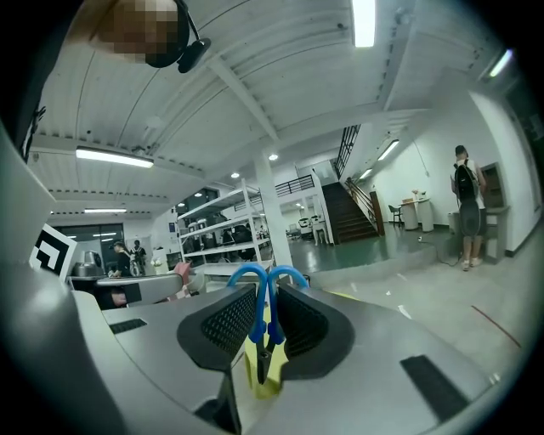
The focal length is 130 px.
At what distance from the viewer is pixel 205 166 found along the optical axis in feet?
8.38

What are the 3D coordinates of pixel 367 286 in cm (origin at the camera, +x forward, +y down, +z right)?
(148.9, 100.9, 143.8)

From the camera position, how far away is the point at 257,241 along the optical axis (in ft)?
5.84

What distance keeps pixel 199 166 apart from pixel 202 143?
0.75 metres

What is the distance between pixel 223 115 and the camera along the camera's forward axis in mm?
1468

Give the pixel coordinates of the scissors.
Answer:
[265, 316]

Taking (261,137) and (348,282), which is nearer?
(348,282)

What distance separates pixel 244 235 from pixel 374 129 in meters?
3.93

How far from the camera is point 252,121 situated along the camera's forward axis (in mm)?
1731

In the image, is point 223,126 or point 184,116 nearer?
point 184,116

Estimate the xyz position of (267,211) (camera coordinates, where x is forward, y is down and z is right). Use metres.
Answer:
(2.198, -0.132, -0.056)

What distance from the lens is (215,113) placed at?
1393 millimetres

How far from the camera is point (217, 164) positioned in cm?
257.2

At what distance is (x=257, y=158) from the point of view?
2249mm

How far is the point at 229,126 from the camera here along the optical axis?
1.71 metres

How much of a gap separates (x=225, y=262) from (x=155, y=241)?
3.64m

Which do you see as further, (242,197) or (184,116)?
(242,197)

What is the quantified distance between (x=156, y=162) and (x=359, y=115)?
3.57 m
